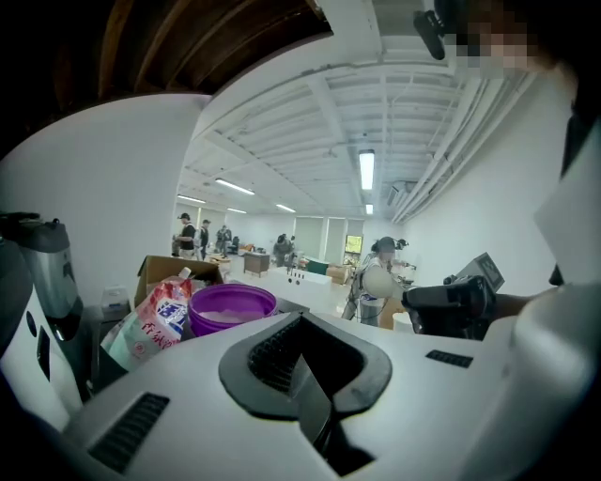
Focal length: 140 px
(1) How far is the surface at (x=278, y=139) away from the bucket at (x=232, y=305)?
Solution: 2.36 m
(2) How far is the surface at (x=406, y=134) away from the surface at (x=337, y=256)?
Solution: 3.79 m
(3) How far is the surface at (x=278, y=212) away from the surface at (x=191, y=182)?
Solution: 2.92 m
(4) How far is the surface at (x=228, y=139) away from the surface at (x=303, y=185)?
Solution: 2.22 m
(5) depth of the bucket at (x=232, y=305)
Solution: 0.31 m
(6) What's the range from the camera to the surface at (x=303, y=185)?
Solution: 3.68 m
